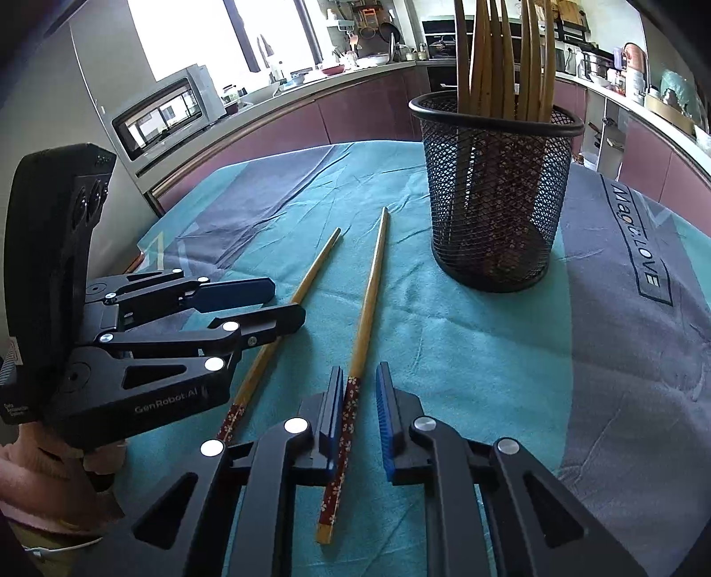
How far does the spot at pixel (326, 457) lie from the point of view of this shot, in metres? 0.07
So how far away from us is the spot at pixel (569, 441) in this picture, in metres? 0.08
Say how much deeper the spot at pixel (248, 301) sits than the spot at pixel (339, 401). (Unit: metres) 0.07
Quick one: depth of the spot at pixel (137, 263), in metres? 0.28
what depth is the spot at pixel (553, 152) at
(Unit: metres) 0.08
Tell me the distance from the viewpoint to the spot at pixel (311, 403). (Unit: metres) 0.09
